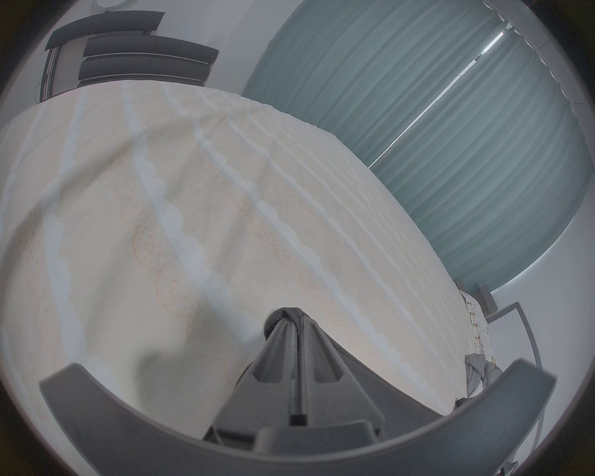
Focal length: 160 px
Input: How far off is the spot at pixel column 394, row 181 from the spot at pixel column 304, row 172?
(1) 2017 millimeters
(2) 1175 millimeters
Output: (2) 1175 millimeters
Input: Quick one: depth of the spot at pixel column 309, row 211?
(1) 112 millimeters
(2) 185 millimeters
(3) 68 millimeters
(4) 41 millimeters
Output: (2) 185 millimeters
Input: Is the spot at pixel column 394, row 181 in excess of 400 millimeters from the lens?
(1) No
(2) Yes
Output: (2) Yes
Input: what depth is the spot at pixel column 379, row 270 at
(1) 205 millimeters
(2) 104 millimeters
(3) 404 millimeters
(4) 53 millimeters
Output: (1) 205 millimeters
